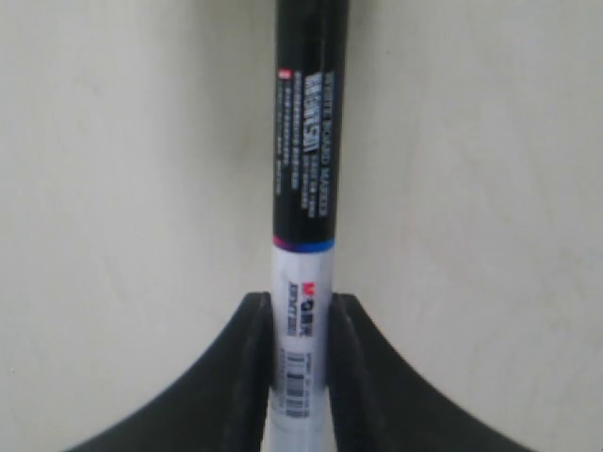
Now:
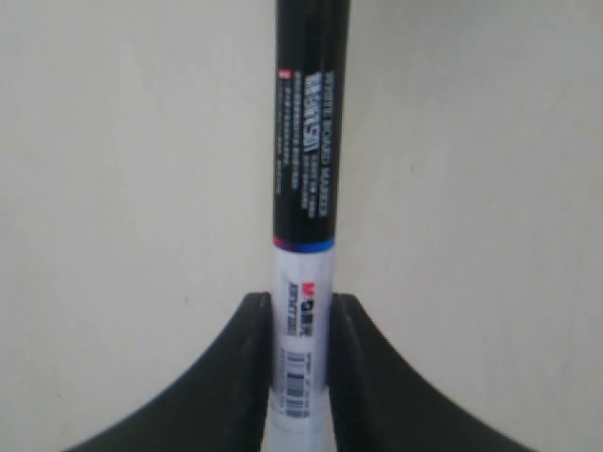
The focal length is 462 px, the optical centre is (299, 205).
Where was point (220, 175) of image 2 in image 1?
[191, 356]
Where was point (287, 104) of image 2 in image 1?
moved
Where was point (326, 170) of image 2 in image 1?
moved
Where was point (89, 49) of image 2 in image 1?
[77, 267]
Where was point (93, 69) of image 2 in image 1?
[82, 280]
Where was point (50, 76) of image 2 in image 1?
[49, 286]
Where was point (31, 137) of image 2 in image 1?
[39, 330]
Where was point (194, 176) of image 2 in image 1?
[170, 357]
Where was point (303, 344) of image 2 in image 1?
moved
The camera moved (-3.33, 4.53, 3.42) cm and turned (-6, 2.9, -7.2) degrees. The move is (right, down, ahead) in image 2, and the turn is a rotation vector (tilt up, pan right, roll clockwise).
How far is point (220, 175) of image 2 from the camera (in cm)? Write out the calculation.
Match in image 1: (191, 356)
Lens distortion: small
Corrected for the turn = (191, 356) rotated by (6, -2.9, 7.2) degrees = (154, 290)
Disparity in y = 290 - 175 = 115 px
Pixels from centre = 290 - 205 = 85 px
Depth = (focal length * move down - pixels from centre * move ahead) / disparity = (462 * 4.53 - 85 * 3.42) / 115 = (2092.86 - 290.7) / 115 = 1802.16 / 115 = 15.7 cm
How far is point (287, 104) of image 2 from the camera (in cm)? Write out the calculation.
Match in image 1: it moved, so can't triangulate
Estimated depth: about 8.9 cm
